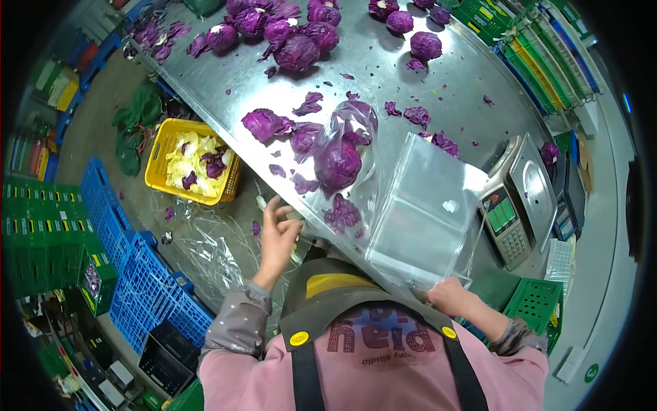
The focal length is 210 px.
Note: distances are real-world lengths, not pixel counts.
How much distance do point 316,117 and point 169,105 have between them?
1.427 metres

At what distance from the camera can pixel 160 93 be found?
103.7 cm

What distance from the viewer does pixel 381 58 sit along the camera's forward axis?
19.85 inches

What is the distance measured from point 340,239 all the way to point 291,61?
449mm

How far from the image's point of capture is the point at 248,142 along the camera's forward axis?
18.80 inches

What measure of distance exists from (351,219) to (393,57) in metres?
0.531

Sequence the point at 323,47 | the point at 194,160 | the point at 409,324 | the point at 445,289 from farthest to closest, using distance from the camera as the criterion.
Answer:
the point at 194,160, the point at 323,47, the point at 445,289, the point at 409,324

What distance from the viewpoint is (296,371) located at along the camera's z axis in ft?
0.538

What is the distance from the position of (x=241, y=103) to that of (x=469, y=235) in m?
0.739

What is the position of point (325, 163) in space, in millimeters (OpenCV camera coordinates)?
(6, -90, 402)

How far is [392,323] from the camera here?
22.9cm

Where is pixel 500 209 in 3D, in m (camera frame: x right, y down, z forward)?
(0.512, -0.001, 0.439)

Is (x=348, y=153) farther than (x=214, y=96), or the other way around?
(x=214, y=96)

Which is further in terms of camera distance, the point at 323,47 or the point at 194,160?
the point at 194,160

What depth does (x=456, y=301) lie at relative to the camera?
0.292m

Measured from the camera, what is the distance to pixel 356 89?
493 millimetres

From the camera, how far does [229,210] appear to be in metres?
1.252

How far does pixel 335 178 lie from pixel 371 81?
331 mm

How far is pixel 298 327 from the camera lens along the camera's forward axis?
0.228m

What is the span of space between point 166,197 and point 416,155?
1.560 meters

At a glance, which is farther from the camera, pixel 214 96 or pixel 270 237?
pixel 214 96

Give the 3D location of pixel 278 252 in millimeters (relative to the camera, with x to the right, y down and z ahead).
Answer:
(-75, 72, 349)

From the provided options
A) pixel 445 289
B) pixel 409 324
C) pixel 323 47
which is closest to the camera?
pixel 409 324
